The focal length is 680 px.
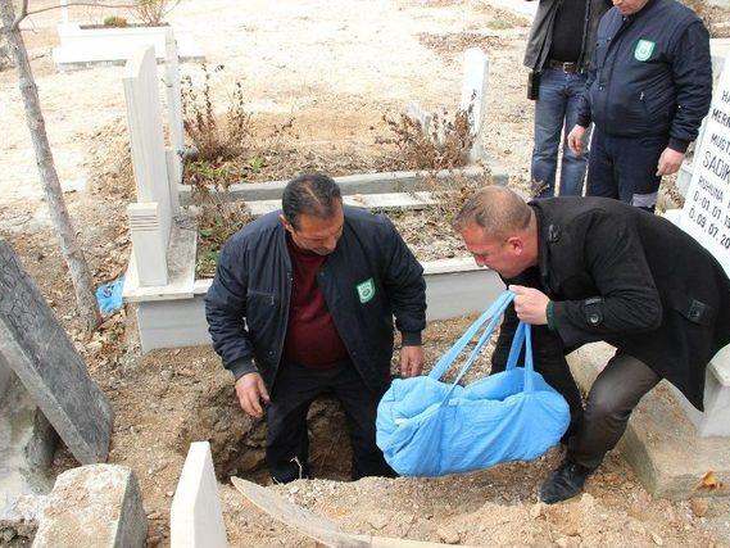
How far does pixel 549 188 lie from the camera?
5.31 meters

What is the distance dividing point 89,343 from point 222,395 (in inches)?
39.5

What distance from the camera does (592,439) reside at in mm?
2760

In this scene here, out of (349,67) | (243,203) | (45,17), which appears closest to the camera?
(243,203)

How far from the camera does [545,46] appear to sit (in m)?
4.73

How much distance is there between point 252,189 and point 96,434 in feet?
7.91

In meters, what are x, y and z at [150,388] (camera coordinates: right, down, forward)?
(-1.20, 0.64, 3.80)

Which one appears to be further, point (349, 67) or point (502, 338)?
point (349, 67)

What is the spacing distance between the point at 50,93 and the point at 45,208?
4.12m

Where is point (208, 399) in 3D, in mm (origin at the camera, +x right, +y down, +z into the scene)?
(-872, 701, 3797)

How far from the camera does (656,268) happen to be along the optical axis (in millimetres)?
2480

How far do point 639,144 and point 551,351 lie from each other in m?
1.60

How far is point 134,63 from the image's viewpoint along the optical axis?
372cm

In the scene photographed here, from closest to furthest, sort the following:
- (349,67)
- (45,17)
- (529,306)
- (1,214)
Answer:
(529,306) → (1,214) → (349,67) → (45,17)

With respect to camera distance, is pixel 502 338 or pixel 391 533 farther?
pixel 502 338

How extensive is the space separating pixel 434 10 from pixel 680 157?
11.7 metres

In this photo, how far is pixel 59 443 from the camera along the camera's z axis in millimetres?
3211

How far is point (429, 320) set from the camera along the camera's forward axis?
4496 millimetres

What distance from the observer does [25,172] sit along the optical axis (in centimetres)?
663

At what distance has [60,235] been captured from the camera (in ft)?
13.0

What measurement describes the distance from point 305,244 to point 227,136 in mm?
3782

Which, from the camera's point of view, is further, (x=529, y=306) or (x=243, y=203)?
(x=243, y=203)

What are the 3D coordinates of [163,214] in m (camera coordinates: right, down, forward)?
(-1.25, -0.36, 4.21)
